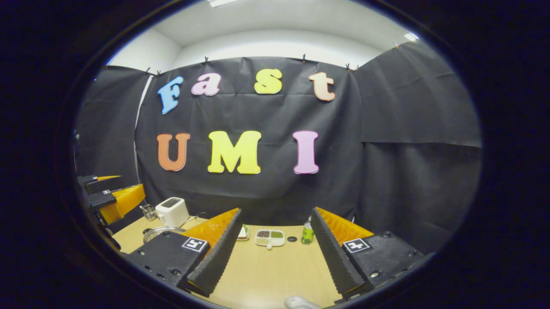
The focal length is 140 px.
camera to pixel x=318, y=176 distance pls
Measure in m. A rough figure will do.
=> 0.90 meters.
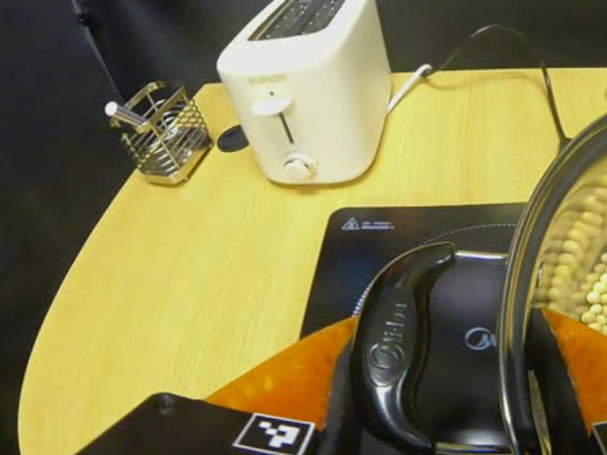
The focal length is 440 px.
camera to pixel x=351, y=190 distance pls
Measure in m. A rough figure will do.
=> 0.41 meters.
